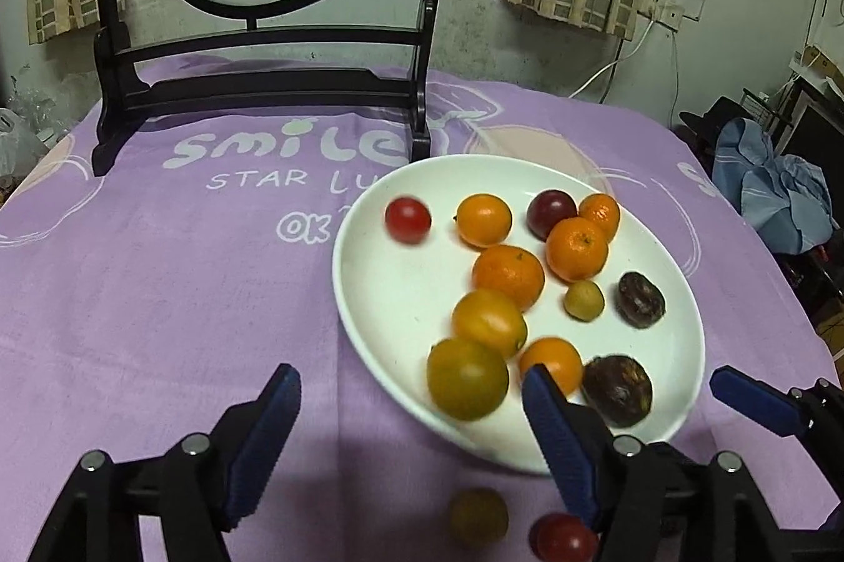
Is the dark brown fruit at pixel (x=616, y=383) lost if only the left half of the frame is kept?
1: no
2: yes
2

A puck slides from the dark brown fruit at pixel (x=616, y=383) horizontally toward the right border of the image. Will it go over the image's central vertical line?
1: yes
2: no
2

